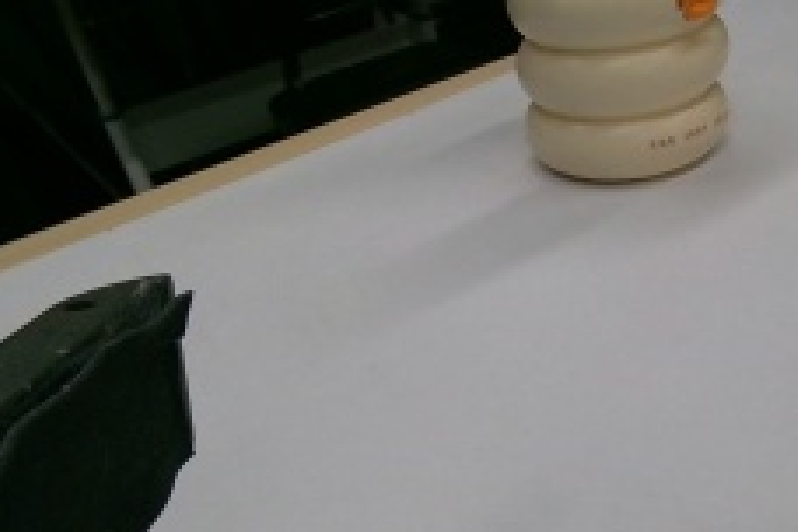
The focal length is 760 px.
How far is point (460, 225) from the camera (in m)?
0.36
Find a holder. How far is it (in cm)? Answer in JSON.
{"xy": [621, 50], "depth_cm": 33.4}
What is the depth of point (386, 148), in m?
0.46
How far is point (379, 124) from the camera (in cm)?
51.7
